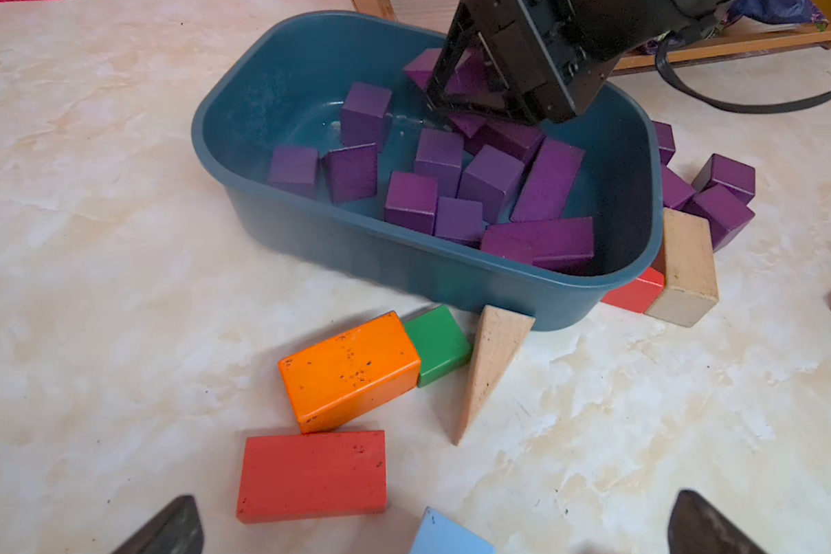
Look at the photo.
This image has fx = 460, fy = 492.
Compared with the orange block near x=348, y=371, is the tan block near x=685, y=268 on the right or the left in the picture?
right

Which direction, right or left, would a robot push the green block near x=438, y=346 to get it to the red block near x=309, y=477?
left

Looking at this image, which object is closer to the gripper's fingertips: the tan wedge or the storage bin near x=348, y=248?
the tan wedge

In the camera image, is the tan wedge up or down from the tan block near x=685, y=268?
down

